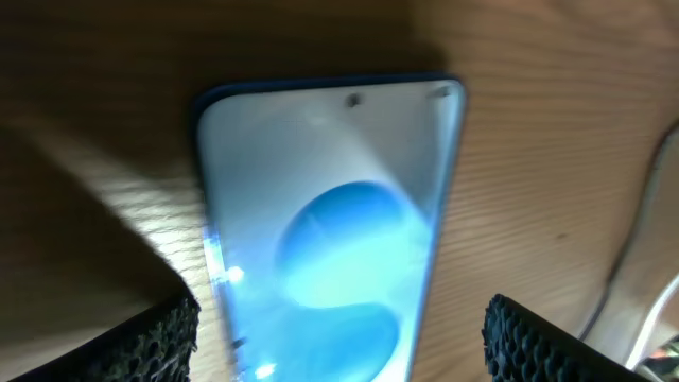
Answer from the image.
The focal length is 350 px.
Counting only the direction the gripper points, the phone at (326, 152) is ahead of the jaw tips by 1.5 cm.
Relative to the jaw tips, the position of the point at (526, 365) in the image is lower.
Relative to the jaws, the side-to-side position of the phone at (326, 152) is 0.3 cm to the left.
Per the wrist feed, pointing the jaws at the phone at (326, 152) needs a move up.
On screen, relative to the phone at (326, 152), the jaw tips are lower.
